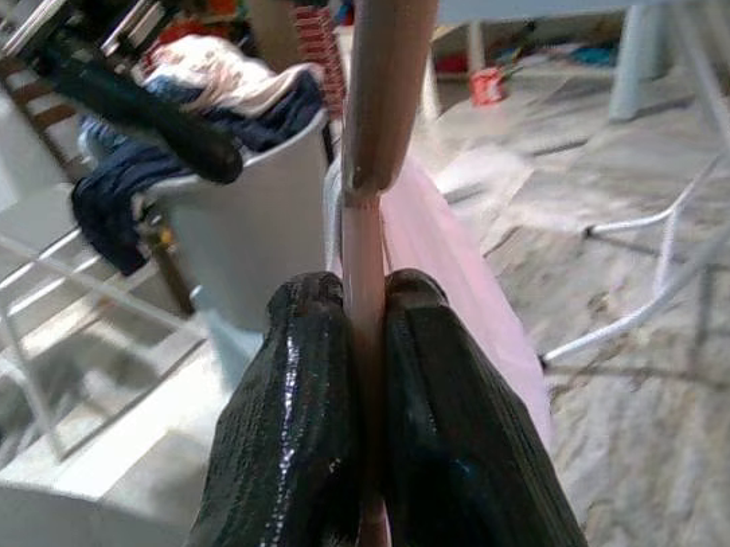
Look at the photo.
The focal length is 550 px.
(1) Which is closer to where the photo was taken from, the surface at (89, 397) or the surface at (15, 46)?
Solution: the surface at (15, 46)
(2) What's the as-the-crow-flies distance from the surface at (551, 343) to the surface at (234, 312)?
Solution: 630 mm
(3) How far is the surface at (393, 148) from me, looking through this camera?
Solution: 74 mm
